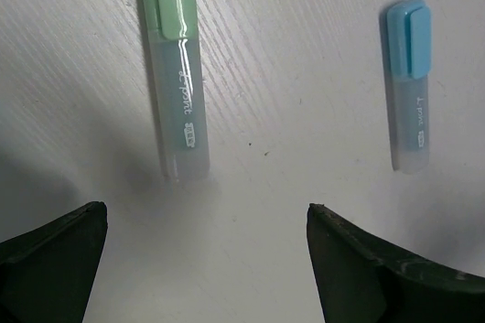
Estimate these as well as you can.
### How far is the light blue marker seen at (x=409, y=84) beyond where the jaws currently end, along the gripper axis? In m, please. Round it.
0.11 m

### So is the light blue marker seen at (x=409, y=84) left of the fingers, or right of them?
right

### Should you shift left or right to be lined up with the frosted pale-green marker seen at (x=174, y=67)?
left

